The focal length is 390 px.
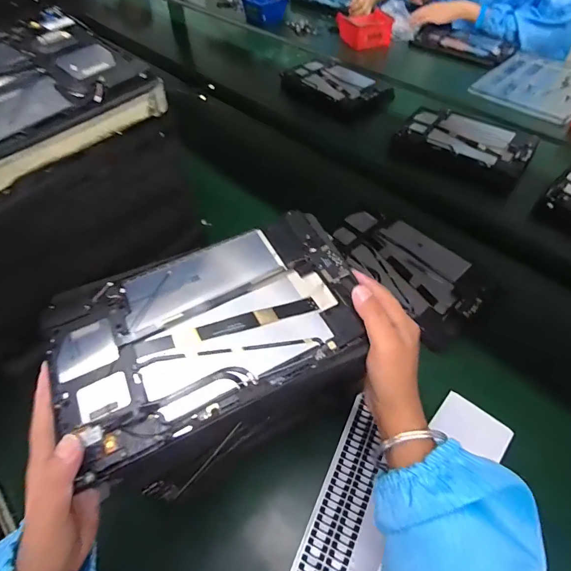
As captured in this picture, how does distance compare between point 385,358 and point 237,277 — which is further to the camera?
point 237,277

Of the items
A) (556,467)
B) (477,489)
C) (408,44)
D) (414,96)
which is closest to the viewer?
(477,489)

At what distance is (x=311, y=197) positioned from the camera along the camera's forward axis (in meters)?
0.924

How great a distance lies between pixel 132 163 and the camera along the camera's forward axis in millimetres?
329

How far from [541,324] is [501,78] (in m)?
0.610

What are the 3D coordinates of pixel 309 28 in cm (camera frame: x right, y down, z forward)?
(7.4, -77.9, 113.4)

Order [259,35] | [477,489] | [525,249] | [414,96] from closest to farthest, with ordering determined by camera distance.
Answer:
1. [477,489]
2. [525,249]
3. [414,96]
4. [259,35]

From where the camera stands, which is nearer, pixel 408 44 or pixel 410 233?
pixel 410 233

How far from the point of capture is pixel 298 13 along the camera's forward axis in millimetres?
1239

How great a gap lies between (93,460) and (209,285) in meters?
0.148

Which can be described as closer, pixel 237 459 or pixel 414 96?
pixel 237 459

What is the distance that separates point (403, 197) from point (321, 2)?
839mm

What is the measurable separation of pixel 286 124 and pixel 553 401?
0.716 metres

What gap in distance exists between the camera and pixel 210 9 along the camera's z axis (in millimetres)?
1321

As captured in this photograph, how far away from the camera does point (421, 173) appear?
0.829m

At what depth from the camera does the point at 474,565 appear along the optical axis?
244mm

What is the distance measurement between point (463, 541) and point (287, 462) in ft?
0.864

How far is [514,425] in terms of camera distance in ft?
2.225

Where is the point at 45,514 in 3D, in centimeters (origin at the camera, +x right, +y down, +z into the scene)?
(-13.7, 13.0, 23.5)

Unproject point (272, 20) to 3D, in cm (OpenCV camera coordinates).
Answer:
(-3.9, -82.5, 116.1)

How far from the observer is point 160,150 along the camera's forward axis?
347 mm

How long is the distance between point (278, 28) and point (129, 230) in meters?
1.095

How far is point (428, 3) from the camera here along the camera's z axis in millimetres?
1105
